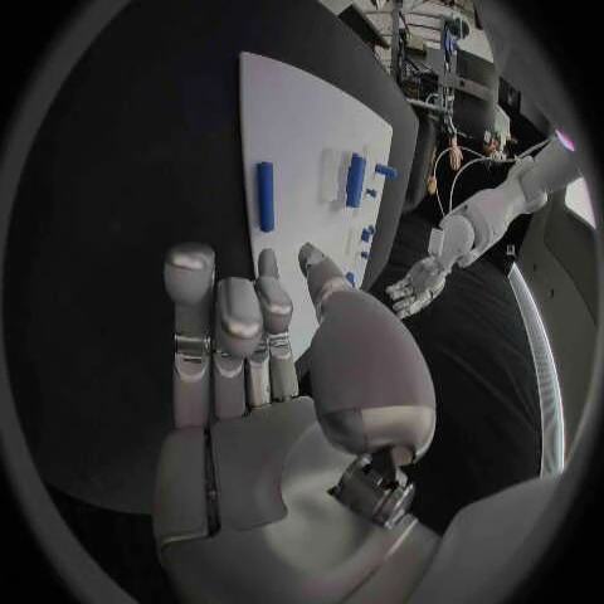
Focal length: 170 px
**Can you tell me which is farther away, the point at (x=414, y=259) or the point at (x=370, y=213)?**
The point at (x=414, y=259).

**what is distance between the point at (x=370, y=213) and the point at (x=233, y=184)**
12.7 in.

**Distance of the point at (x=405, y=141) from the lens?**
14.6 in.

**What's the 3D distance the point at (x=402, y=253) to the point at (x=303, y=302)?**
71.3 in.

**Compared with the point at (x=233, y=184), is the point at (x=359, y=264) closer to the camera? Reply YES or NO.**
NO.

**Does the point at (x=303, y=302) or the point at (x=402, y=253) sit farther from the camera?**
The point at (x=402, y=253).

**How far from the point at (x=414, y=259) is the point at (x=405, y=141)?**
59.4 in.

